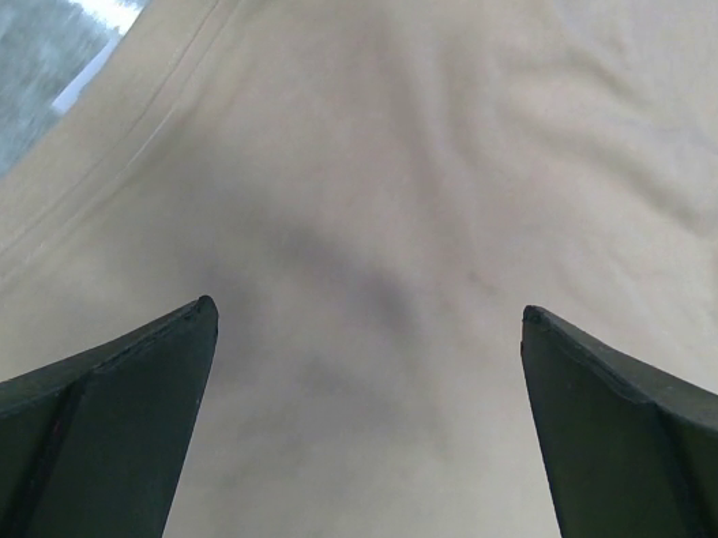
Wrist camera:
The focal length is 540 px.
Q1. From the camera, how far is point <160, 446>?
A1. 11.8 centimeters

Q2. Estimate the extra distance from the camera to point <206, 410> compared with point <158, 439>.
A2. 9.6 centimeters

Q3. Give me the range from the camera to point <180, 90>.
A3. 18.3 centimeters

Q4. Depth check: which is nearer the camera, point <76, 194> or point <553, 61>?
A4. point <76, 194>

